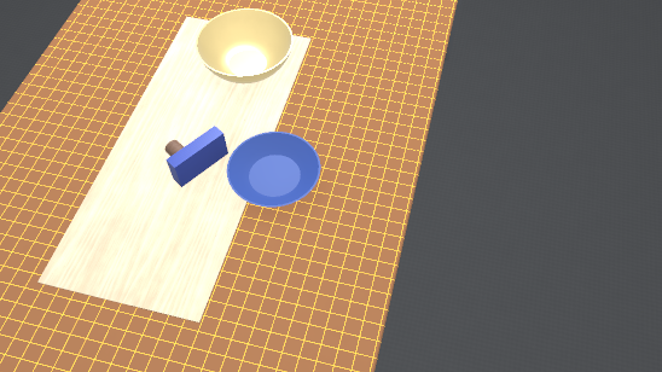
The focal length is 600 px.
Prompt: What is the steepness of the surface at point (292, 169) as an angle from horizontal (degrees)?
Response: About 2°

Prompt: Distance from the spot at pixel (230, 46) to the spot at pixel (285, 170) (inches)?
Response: About 11.8 inches

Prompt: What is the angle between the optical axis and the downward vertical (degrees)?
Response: About 35°

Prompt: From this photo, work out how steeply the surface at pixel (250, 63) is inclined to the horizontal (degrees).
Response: About 0°

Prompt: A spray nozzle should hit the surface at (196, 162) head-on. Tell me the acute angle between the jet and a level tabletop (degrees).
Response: About 0°

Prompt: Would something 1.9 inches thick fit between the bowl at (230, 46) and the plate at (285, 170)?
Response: Yes

